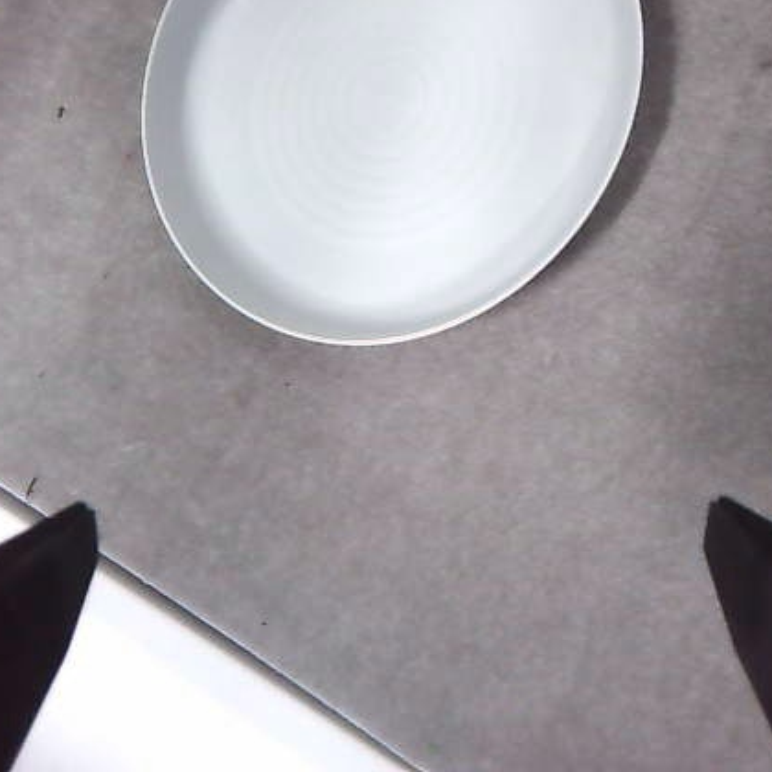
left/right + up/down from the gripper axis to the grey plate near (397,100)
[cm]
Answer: left: 0.2; up: 4.1
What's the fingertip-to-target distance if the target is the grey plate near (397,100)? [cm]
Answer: 21.1
